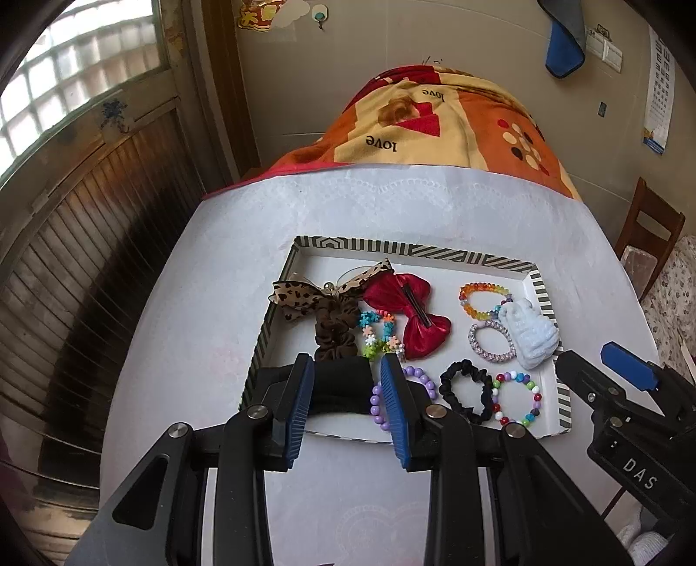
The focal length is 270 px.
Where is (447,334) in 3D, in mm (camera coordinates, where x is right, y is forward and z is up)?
(109, 277, -46)

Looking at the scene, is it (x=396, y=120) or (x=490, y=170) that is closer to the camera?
(x=490, y=170)

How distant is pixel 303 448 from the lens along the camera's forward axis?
0.708 feet

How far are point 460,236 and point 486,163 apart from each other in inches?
6.46

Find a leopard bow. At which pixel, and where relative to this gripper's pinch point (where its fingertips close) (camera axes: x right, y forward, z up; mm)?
(300, 298), offset (-48, 141, 28)

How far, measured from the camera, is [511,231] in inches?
13.60

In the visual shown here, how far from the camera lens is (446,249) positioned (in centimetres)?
31.2

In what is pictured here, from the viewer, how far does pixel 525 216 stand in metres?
0.35

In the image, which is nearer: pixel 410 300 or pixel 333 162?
pixel 410 300

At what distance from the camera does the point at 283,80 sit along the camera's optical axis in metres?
0.51

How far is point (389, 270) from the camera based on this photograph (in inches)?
11.74

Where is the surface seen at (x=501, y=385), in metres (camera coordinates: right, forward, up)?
(0.165, 0.241, -0.101)

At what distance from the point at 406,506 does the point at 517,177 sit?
48.6cm

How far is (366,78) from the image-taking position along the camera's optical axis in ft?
1.63

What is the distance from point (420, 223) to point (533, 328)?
0.661ft

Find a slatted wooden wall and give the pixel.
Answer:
[87,244]

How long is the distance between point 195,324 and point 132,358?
0.11m

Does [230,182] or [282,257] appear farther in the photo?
[230,182]

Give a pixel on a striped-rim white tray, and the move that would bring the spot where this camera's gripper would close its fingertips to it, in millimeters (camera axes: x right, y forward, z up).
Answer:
[418, 251], offset (87, 192, 85)

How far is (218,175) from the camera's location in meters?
0.60
